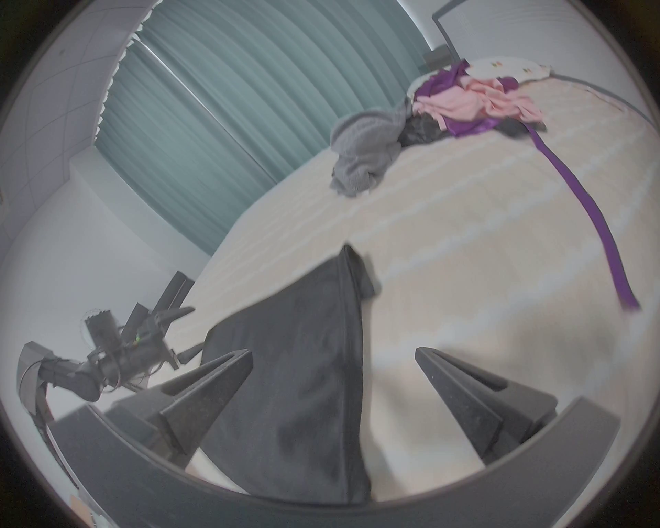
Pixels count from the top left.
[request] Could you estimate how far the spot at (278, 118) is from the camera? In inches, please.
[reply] 44.9 in
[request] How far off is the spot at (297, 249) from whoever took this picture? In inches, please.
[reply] 12.5 in
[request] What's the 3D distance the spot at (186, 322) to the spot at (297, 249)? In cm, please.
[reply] 58.3 cm
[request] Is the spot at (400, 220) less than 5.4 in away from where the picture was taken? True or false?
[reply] false
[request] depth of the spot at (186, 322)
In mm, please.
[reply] 538 mm
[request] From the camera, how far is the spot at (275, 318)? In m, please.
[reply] 0.203 m
